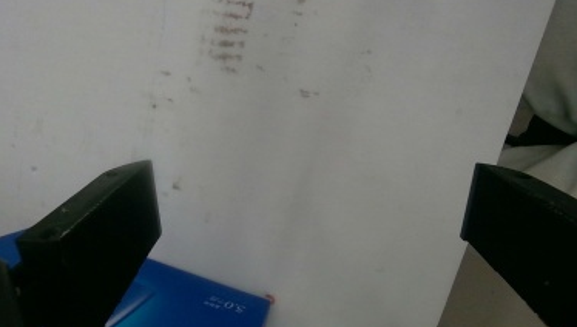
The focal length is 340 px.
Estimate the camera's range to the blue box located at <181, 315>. 26.3 cm
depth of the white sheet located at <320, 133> 28.4 cm
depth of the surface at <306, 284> 30.1 cm
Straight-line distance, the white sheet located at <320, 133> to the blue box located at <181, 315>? 18.6 cm
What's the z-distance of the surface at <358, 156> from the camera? 28.2 cm
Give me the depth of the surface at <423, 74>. 26.8 cm
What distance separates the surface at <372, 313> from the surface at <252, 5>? 28.5 cm
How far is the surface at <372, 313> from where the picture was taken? 29.7 cm
